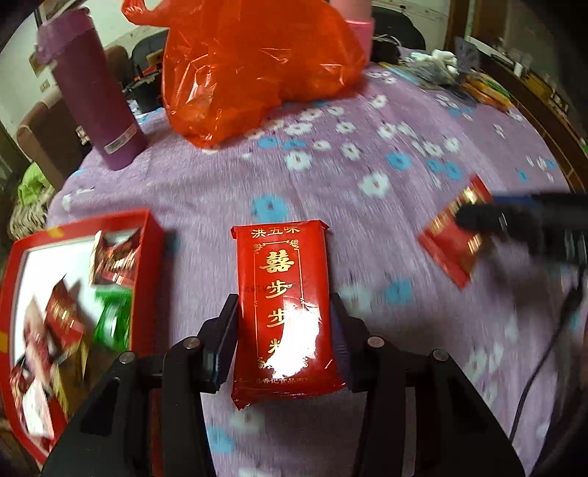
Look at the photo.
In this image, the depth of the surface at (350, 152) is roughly seven inches.
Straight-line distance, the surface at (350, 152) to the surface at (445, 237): four inches.
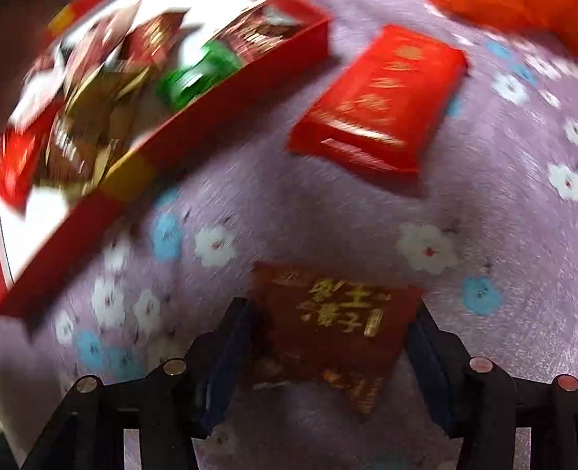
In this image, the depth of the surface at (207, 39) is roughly seven inches.
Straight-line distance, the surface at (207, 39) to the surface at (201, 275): six inches.
